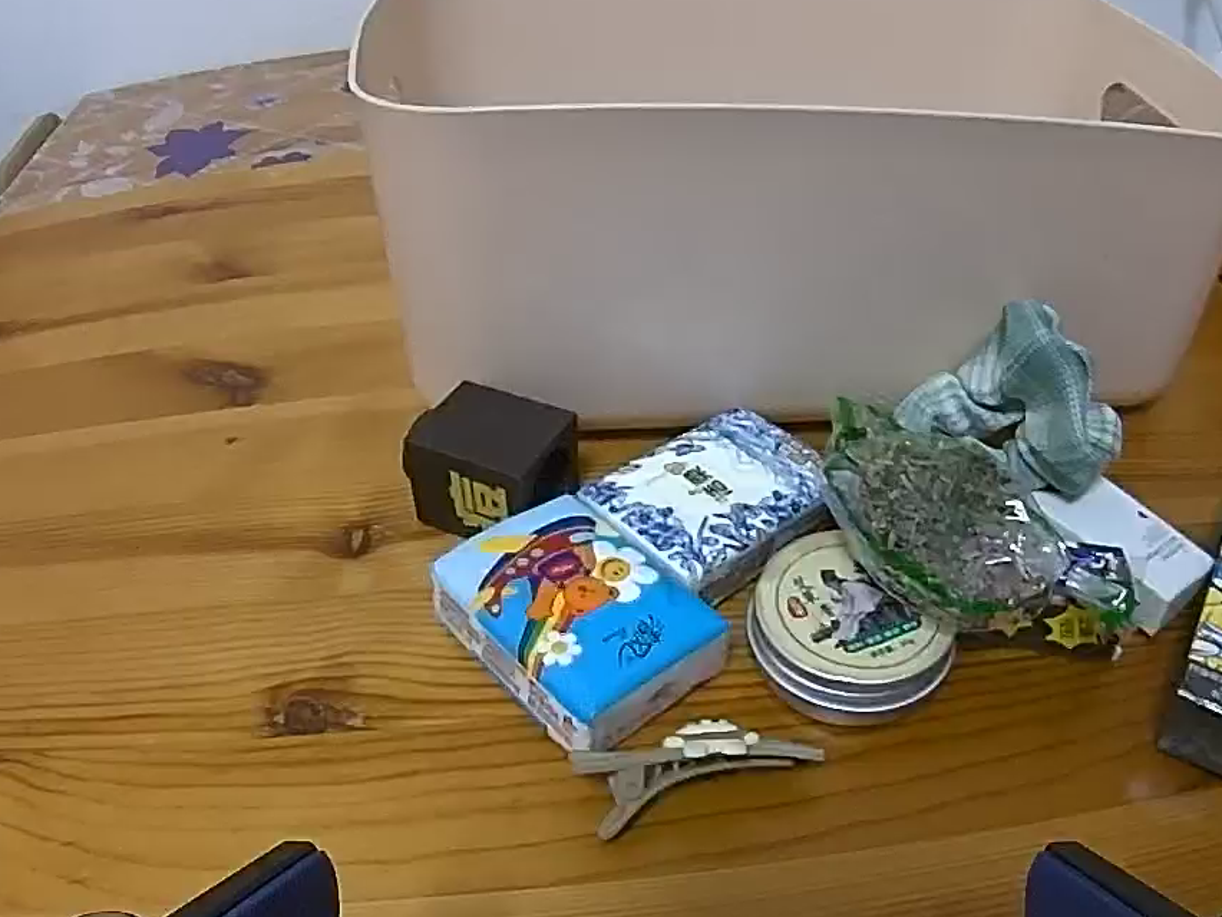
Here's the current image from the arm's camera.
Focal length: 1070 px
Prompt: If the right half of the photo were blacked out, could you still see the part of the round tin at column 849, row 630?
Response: no

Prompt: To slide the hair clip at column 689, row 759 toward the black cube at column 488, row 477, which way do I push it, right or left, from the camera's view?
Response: left

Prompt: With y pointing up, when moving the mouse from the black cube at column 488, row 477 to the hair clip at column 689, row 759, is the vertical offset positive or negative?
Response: negative

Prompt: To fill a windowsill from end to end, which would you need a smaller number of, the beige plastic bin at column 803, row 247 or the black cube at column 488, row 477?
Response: the beige plastic bin

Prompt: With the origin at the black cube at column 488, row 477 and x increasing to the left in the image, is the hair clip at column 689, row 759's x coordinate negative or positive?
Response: negative

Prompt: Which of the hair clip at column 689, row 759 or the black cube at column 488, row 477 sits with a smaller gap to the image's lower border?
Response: the hair clip

